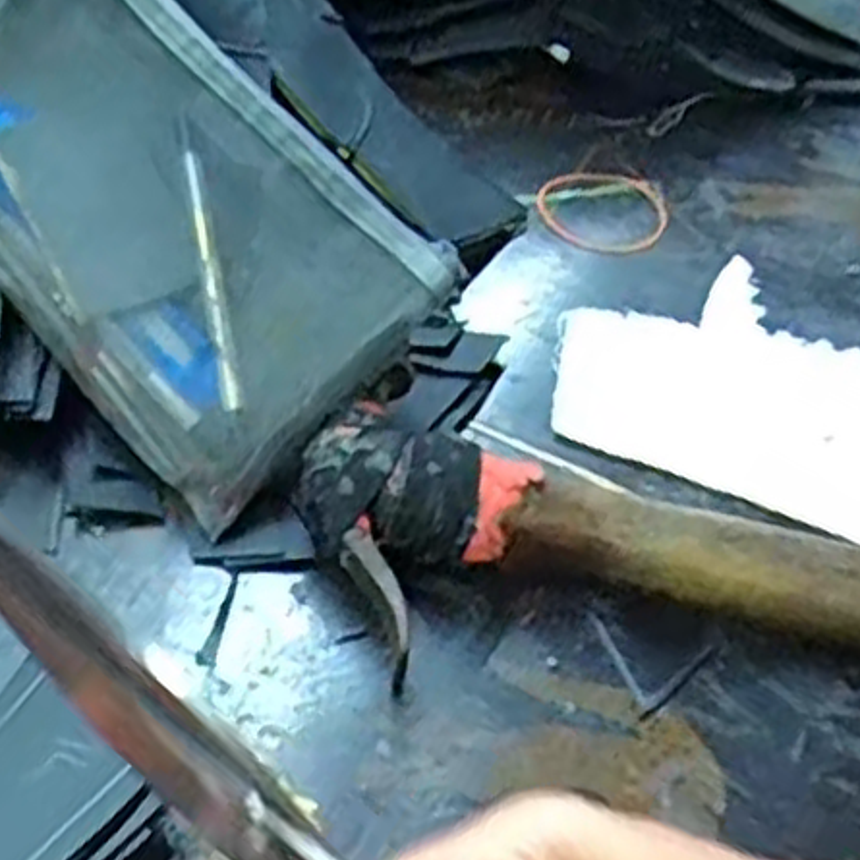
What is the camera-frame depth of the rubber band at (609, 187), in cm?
56.7
